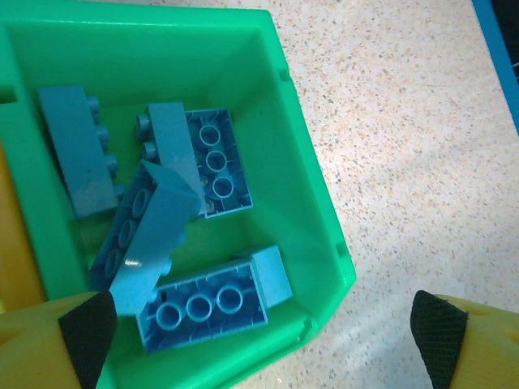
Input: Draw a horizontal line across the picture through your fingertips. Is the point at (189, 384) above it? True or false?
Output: false
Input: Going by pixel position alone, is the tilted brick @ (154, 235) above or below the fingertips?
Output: above
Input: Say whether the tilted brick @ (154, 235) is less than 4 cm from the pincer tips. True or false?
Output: false
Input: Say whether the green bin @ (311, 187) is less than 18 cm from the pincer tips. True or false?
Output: true
